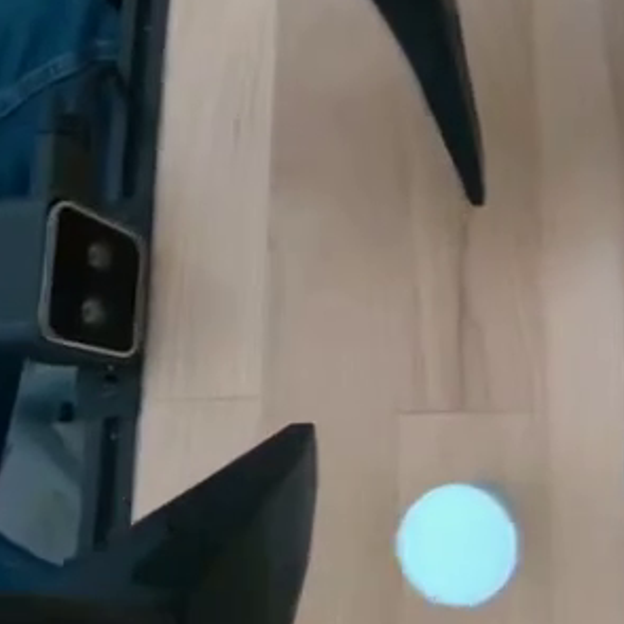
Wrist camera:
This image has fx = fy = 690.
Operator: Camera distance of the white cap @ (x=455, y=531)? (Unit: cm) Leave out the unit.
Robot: 15.1
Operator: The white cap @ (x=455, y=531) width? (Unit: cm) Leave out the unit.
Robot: 2.7
